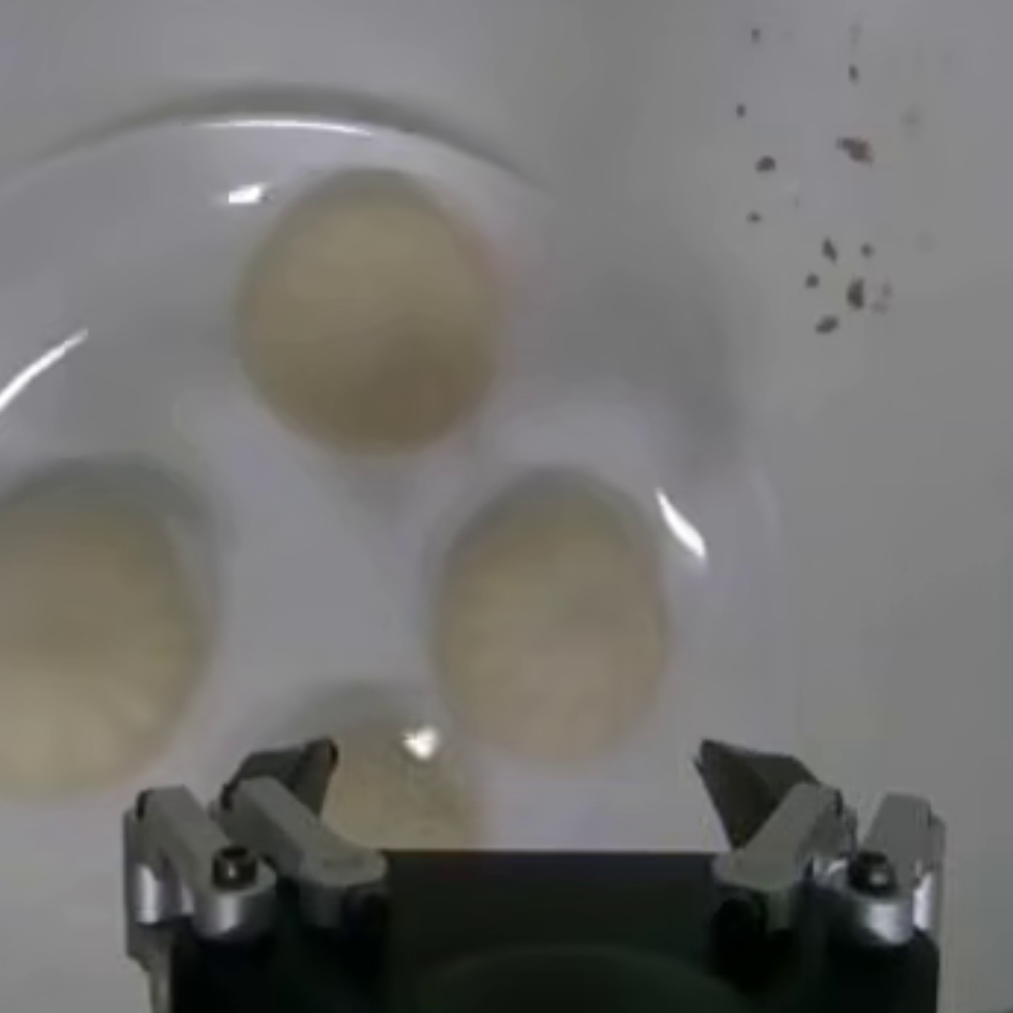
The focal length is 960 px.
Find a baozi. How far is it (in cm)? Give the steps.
Location: (54, 632)
Edges: (51, 468), (51, 800)
Size in pixels = 800 - 468 = 332 px
Physical size: about 9.9 cm
Distance = focal length * physical size / size in pixels = 960 * 9.9 / 332 = 28.6 cm
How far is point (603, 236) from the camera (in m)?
0.332
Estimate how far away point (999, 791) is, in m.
0.377
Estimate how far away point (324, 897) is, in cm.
14.6
